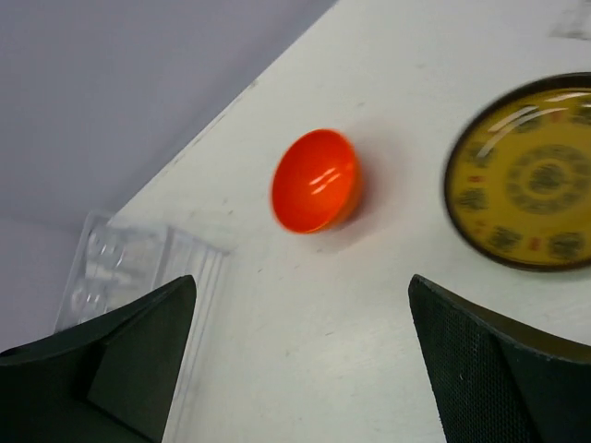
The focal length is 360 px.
how far r the fingers from the small orange bowl at column 317, row 180
Give it in millimeters. Just the number.
258

